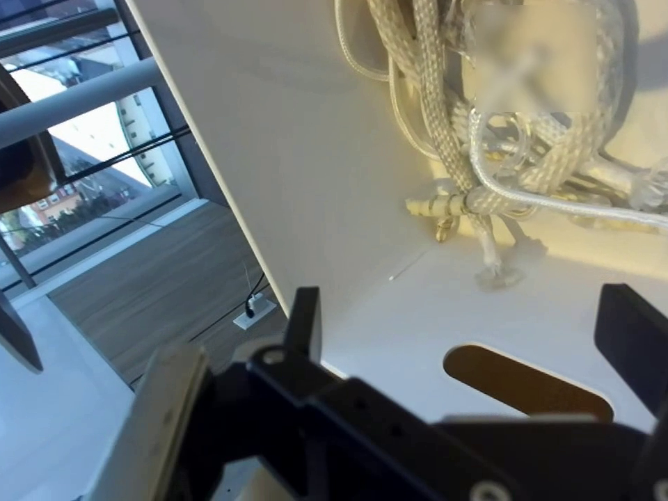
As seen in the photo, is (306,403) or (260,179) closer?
(306,403)

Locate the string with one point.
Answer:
[566, 156]

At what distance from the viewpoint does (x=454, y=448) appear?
77mm

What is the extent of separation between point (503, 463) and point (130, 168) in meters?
3.028

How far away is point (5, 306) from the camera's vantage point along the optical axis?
913 millimetres

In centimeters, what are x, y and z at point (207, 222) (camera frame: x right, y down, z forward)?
(-61.0, -13.6, 251.9)

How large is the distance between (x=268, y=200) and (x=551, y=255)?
0.633 ft

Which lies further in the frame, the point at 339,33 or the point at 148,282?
the point at 148,282

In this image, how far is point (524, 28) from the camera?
0.865 ft

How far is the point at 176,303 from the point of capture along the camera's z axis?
2.046 metres

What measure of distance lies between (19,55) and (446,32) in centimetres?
236.4

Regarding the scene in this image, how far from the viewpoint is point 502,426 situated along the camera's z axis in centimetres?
9.3

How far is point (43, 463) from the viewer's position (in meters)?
1.582

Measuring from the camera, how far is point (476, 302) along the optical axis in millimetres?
334

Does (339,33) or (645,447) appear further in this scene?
(339,33)

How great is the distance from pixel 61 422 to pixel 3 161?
84.9 cm

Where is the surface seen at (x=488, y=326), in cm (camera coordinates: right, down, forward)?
(9.6, 4.8, 31.2)

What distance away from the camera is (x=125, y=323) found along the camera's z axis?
2046mm
